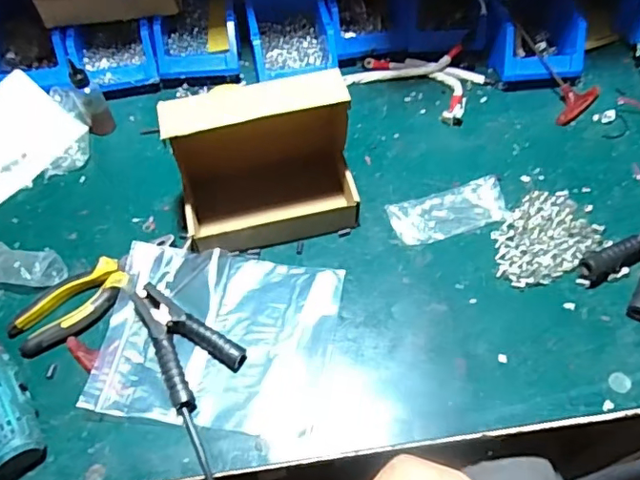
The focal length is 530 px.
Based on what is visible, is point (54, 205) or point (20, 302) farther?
point (54, 205)

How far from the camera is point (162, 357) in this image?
1.778ft

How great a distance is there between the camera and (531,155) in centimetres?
71.5

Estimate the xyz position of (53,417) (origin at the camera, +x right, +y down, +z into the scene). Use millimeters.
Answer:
(-271, 181, 531)

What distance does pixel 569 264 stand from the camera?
0.609 m

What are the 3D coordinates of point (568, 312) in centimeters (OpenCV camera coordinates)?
(27.3, 8.0, 58.6)

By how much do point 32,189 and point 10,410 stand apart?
0.324m

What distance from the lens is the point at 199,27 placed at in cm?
81.6

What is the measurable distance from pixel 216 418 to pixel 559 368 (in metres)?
0.357

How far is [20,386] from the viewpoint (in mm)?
523

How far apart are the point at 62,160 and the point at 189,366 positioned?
1.156 ft

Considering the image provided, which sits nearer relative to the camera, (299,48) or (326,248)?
(326,248)

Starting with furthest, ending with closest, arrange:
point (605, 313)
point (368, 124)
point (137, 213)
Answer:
point (368, 124)
point (137, 213)
point (605, 313)

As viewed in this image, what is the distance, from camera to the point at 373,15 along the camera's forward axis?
2.771ft

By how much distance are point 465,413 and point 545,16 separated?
1.979 ft

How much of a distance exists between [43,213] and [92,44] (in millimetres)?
293

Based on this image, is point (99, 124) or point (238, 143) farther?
point (99, 124)

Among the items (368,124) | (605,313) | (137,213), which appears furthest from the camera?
(368,124)

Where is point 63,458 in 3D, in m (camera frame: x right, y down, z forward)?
(-0.254, 0.216, 0.515)

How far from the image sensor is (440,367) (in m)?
0.555

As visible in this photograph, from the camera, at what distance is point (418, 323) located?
58.5cm

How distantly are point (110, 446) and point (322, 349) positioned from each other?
0.768ft

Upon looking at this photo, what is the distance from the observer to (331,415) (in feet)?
1.734
